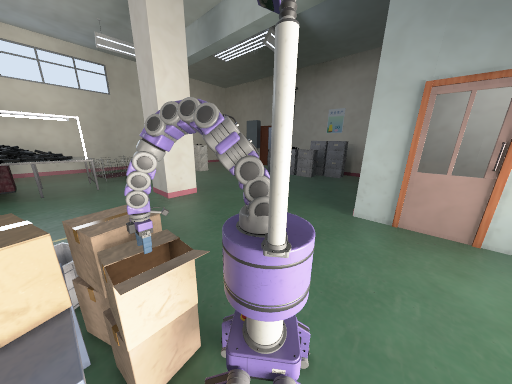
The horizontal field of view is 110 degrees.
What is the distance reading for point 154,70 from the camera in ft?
10.75

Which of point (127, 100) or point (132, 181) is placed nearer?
point (132, 181)

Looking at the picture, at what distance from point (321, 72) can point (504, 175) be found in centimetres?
682.0

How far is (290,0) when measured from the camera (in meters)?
0.37

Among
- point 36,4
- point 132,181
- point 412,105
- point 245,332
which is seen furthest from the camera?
point 36,4

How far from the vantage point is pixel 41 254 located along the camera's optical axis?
1.850 feet

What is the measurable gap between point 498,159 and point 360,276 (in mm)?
2054

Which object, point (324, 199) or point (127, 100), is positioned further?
point (127, 100)

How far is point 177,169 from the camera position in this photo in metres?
3.94

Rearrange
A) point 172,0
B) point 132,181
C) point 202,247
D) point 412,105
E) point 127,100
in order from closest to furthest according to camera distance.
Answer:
point 132,181 → point 202,247 → point 412,105 → point 172,0 → point 127,100

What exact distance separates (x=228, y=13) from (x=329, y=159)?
16.571ft

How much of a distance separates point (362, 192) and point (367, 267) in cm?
150.2

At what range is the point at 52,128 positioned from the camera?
19.629 ft

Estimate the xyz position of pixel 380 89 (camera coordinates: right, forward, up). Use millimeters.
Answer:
(1776, 2585, 1462)

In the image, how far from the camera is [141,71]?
11.819 feet

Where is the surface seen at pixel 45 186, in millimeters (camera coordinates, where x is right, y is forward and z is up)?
(-5480, 4718, 143)

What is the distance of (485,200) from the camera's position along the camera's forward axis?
2.14m

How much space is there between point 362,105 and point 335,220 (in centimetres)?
555.8

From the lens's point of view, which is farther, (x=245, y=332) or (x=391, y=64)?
(x=391, y=64)

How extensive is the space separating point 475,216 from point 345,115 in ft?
18.62

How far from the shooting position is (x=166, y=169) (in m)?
3.76

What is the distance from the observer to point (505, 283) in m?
1.67

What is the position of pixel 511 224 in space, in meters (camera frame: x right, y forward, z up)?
(2.897, 2.055, -0.369)
